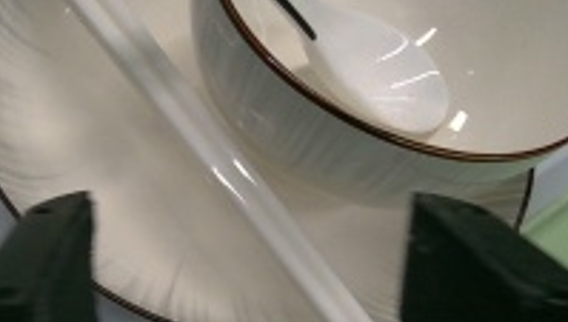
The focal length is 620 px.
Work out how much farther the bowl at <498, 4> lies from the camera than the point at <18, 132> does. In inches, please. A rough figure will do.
1

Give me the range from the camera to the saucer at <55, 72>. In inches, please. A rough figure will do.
8

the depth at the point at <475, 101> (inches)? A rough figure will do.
8

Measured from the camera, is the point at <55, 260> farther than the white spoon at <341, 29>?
no

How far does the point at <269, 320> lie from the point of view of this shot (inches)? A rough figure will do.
6

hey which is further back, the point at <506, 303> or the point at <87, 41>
point at <87, 41>

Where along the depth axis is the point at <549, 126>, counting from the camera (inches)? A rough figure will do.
7

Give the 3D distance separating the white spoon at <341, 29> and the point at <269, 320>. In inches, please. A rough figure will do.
4

